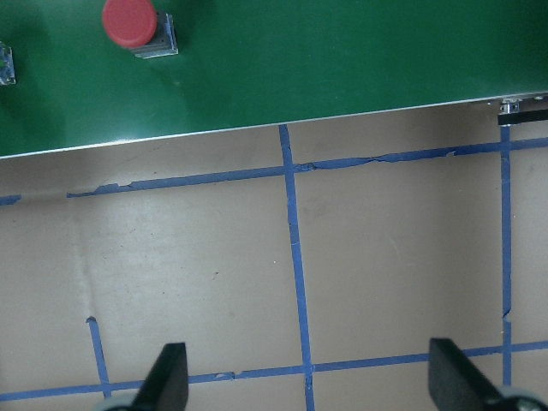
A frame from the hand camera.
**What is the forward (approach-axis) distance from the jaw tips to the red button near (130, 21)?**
152 millimeters.

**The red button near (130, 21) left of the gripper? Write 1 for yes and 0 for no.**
1

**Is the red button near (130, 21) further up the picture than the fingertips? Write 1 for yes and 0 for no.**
1.

